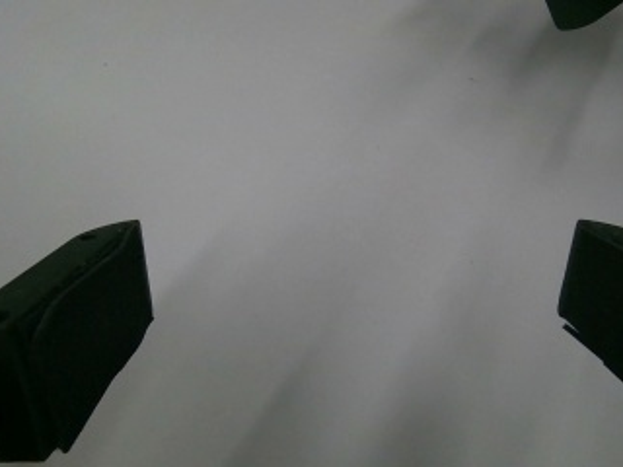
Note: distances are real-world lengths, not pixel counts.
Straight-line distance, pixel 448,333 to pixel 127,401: 106 mm.
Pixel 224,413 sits 130 mm from the camera.
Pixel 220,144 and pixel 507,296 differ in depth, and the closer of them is pixel 507,296.
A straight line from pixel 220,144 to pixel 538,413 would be 163 mm long.
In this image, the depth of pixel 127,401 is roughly 133 mm.
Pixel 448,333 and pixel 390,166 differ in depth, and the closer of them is pixel 448,333.
